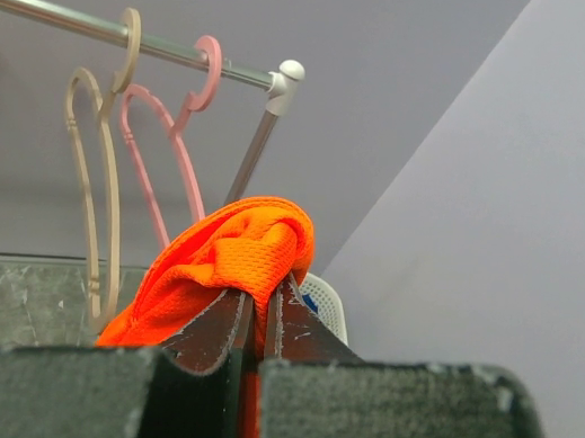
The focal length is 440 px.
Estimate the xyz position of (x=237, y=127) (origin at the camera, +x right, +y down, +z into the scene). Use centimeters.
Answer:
(-10.0, -16.5, 79.8)

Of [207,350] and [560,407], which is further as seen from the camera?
[560,407]

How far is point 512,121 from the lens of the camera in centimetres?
82.5

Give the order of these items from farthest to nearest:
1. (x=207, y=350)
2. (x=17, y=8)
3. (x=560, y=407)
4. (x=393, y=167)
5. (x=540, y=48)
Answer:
(x=393, y=167), (x=540, y=48), (x=560, y=407), (x=17, y=8), (x=207, y=350)

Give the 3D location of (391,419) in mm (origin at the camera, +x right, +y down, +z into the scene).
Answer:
(7, 14, 31)

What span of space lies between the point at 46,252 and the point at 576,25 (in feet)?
3.407

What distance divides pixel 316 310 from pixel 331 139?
1.390ft

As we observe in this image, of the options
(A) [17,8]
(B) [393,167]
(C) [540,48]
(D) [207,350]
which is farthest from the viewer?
(B) [393,167]

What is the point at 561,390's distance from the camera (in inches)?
27.82

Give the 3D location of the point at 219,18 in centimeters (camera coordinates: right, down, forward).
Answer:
(-10.8, -29.6, 64.8)

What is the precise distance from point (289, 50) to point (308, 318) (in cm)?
69.4

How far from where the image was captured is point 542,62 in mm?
790

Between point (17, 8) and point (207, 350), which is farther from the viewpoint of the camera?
point (17, 8)

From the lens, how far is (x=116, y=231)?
1.270 feet

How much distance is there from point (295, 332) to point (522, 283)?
0.804 metres

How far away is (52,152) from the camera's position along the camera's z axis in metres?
0.709

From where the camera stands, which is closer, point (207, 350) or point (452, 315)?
point (207, 350)

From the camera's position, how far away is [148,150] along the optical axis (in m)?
0.767

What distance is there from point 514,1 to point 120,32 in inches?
28.93

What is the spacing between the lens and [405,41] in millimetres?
787

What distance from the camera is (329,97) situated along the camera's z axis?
2.684 feet

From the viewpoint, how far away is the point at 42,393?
0.032 meters

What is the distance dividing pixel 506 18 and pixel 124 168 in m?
0.761
